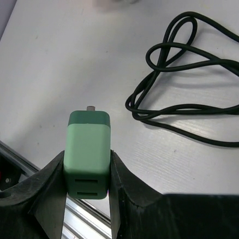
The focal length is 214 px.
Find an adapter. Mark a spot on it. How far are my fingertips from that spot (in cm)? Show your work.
Where the fingertips would meet: at (88, 156), depth ~ 14.9 cm
Adapter: at (88, 147), depth ~ 12.1 cm
Forward = object depth - fingertip depth = 12.1 - 14.9 = -2.8 cm
Right of the fingertips ~ 0.1 cm
Down from the fingertips ~ -0.9 cm
Distance = sqrt(forward**2 + right**2 + down**2) = sqrt((-2.8)**2 + 0.1**2 + (-0.9)**2) = 2.9 cm
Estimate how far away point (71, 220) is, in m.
0.072
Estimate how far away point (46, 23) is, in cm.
60.0
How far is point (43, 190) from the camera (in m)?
0.085
